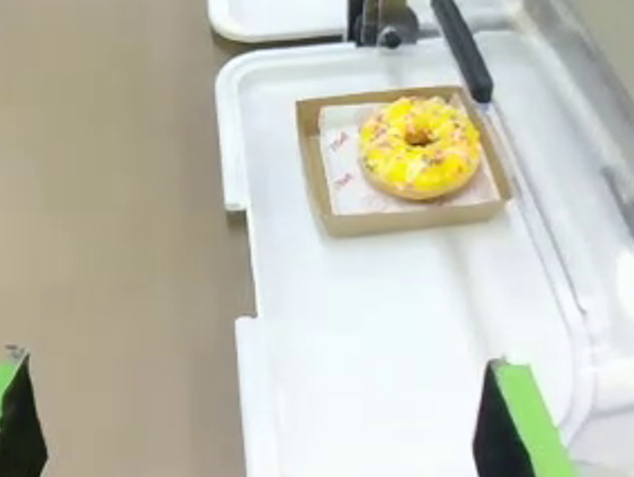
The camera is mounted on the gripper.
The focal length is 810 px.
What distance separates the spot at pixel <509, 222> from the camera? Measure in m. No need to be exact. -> 0.60 metres.
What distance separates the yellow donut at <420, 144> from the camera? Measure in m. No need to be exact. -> 0.63 metres.
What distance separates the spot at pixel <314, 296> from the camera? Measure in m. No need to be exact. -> 0.56 metres.
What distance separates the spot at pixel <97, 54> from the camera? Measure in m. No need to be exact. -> 0.74 metres.
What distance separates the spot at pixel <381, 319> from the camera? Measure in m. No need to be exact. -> 0.55 metres.
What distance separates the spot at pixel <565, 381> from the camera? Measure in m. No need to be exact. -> 0.52 metres.
